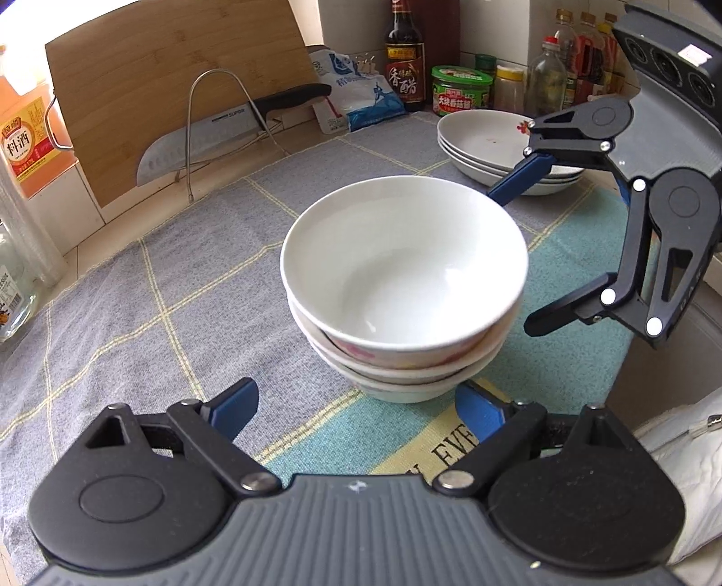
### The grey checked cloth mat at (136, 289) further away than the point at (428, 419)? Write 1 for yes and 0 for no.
1

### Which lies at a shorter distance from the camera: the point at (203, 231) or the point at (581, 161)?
The point at (581, 161).

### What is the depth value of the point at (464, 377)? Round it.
13 centimeters.

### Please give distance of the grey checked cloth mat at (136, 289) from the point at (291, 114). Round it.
39 centimeters.

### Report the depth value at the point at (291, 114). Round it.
49 centimeters.

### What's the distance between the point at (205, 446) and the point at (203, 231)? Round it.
29 centimeters.

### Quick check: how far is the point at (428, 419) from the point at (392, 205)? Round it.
12 centimeters.

